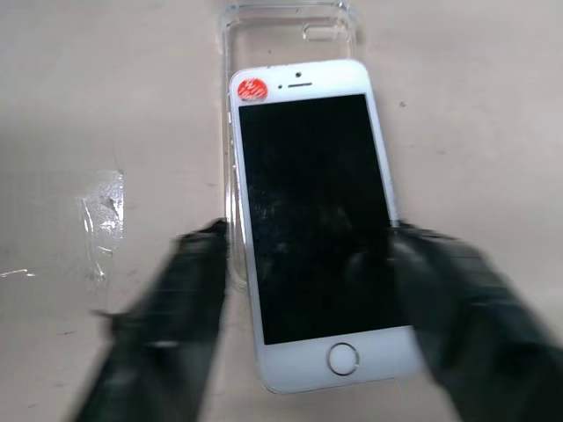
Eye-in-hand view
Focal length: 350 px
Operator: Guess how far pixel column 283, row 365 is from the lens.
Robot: Approximately 4.2in.
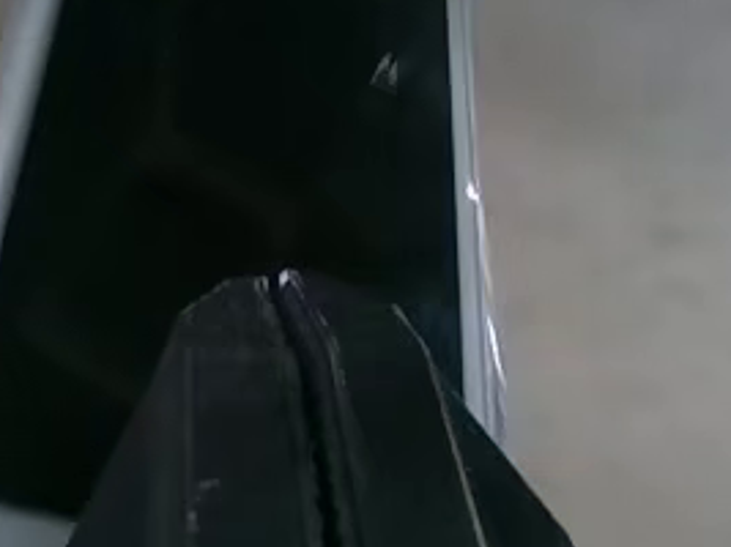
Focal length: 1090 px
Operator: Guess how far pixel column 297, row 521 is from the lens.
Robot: Approximately 2.5in.
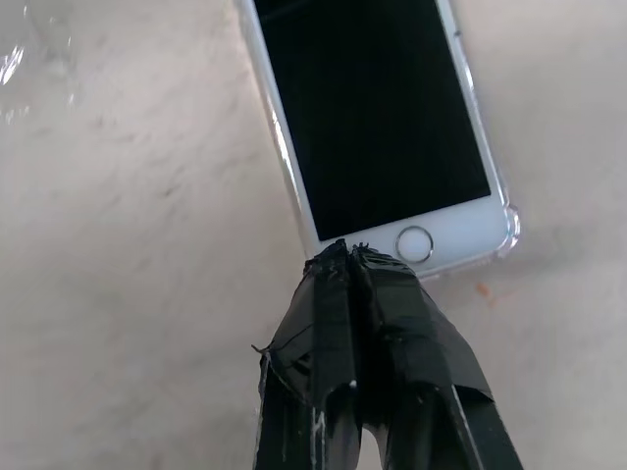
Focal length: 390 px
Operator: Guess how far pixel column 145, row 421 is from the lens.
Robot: Approximately 4.2in.
